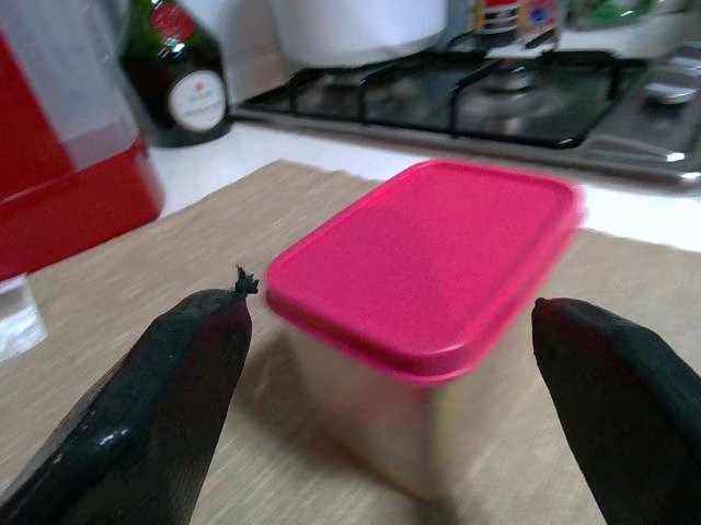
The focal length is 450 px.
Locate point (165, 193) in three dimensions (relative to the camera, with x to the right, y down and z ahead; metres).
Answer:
(-0.159, -0.059, 0.376)

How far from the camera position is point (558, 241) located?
5.01 inches

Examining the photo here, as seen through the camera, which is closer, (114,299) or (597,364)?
(597,364)

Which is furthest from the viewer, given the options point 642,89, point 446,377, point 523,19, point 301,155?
point 523,19

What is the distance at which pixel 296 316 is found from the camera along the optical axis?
0.396 ft

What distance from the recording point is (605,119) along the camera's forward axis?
1.026 ft

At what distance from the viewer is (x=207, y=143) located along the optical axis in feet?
1.51

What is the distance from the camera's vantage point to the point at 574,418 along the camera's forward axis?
84 mm

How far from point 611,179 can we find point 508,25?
45.6 cm

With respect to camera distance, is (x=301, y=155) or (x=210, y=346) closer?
(x=210, y=346)

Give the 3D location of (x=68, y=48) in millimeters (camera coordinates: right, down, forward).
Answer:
(-172, -129, 266)

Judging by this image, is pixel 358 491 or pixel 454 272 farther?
pixel 358 491

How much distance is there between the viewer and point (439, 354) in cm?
9.6

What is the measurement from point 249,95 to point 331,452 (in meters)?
0.51

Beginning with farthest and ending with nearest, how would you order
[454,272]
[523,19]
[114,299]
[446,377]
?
[523,19] → [114,299] → [454,272] → [446,377]

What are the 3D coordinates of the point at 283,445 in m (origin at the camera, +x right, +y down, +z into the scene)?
(-0.025, 0.064, 0.157)

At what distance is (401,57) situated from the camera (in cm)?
45.5

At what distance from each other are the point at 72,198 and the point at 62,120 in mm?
47

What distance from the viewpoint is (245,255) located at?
270mm

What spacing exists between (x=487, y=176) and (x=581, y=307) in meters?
0.08

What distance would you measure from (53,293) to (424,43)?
0.40 m

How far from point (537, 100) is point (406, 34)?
0.14 meters

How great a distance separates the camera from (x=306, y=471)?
0.15m
